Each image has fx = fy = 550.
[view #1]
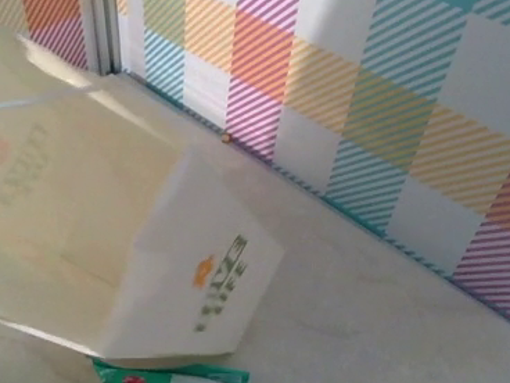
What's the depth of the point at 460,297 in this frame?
22.6 inches.
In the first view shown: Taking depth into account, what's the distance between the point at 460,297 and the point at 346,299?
4.7 inches.
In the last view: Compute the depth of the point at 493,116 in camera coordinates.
19.7 inches.
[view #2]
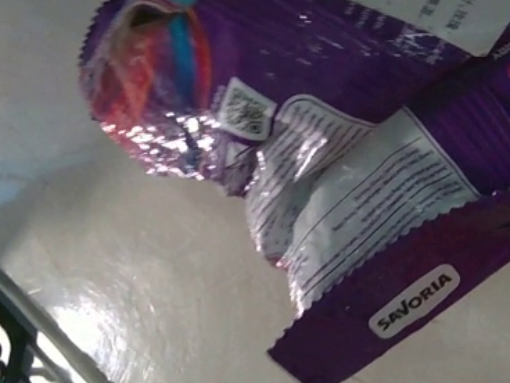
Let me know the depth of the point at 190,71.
4.8 inches.
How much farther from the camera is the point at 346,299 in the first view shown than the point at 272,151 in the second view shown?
17.2 inches.
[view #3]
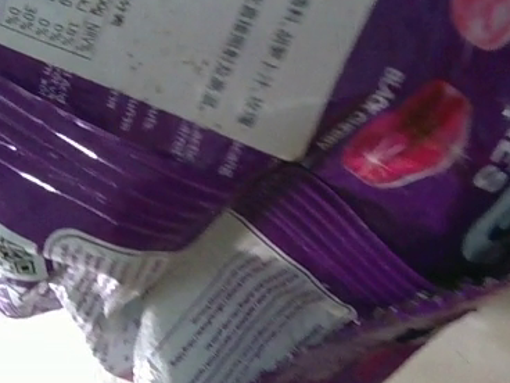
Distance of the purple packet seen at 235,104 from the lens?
2.7 inches.
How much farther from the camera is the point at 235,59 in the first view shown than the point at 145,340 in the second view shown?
18.0 inches.
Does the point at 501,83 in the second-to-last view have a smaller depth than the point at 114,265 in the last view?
No.
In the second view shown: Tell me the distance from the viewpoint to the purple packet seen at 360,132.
4.5 inches.
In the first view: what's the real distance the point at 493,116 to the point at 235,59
12.5 inches.
